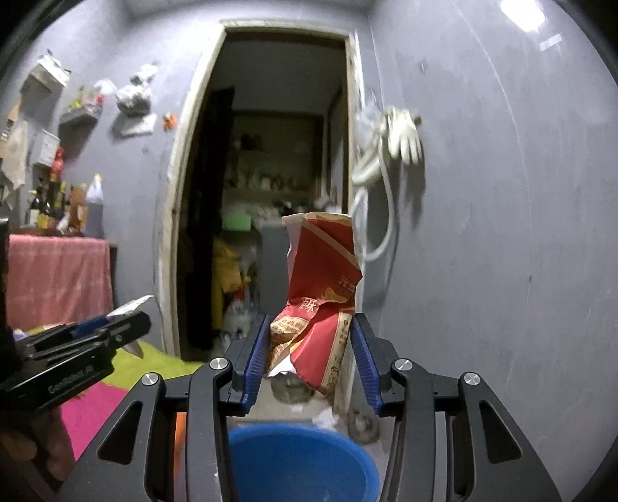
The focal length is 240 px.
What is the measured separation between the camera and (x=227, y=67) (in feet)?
4.141

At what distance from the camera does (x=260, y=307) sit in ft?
3.873

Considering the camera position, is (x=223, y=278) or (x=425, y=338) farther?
(x=223, y=278)

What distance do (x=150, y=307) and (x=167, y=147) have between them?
2.056 ft

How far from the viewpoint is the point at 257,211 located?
2069 mm

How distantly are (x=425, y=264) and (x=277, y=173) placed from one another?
1.779 meters

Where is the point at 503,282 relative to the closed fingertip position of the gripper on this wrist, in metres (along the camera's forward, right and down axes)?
(0.221, 0.390, 0.013)

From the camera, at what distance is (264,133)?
2058 mm

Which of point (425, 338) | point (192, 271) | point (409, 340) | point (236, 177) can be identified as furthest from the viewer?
point (236, 177)

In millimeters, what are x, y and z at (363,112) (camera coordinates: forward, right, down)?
(819, 232, -591)

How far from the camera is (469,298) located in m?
0.449

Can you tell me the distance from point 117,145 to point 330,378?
45.14 inches

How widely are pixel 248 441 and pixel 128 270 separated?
0.765m

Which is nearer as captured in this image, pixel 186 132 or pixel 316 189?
pixel 186 132

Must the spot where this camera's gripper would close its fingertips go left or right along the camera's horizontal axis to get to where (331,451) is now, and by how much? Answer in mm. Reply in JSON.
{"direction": "right", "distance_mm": 44}

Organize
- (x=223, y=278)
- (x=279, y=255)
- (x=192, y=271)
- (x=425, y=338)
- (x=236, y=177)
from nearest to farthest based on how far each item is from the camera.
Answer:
(x=425, y=338)
(x=279, y=255)
(x=192, y=271)
(x=223, y=278)
(x=236, y=177)

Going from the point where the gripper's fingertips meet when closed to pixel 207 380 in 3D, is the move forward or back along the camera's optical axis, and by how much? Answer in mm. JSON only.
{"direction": "back", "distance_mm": 64}

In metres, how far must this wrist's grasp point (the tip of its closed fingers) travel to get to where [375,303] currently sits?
0.812

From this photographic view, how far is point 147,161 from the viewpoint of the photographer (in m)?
0.730

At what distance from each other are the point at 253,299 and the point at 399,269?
1.241 m

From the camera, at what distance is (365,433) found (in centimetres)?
74.7

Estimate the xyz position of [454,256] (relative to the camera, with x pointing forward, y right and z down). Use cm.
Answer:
(51.4, 36.9, -0.4)

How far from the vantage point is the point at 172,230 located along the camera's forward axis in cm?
78.0

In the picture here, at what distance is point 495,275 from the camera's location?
0.375 m

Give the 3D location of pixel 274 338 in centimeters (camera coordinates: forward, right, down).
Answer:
(10.6, -1.5, 3.8)

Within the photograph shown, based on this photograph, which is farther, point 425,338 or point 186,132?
point 186,132

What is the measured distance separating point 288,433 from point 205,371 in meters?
0.405
